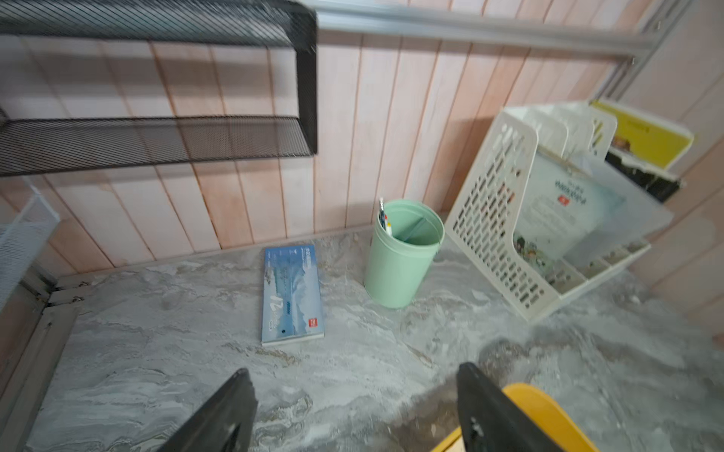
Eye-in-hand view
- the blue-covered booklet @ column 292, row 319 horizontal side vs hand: left
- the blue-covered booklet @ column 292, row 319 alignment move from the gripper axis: left: 10.1 cm, then down: 21.5 cm
